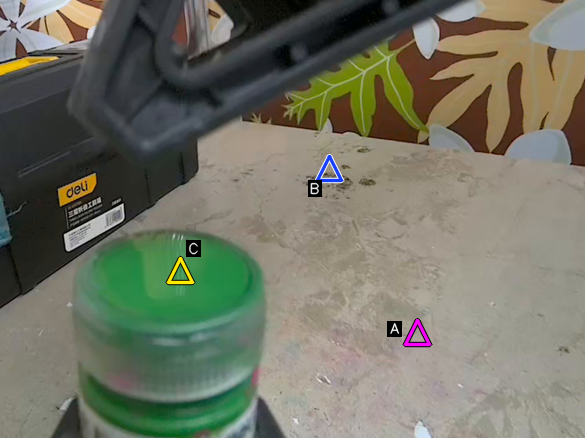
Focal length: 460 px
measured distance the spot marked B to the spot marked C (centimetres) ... 57.5
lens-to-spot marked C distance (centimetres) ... 7.8
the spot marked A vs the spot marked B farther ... spot marked B
